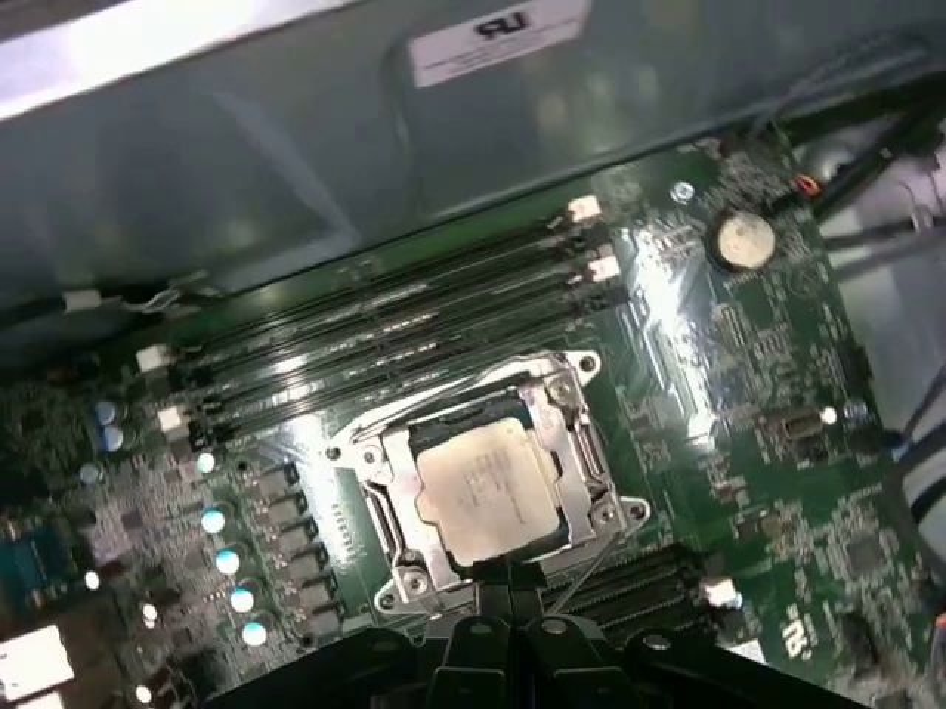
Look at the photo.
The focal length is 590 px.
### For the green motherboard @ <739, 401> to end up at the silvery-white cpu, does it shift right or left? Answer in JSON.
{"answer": "left"}

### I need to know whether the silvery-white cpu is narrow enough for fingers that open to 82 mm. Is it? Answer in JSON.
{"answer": true}

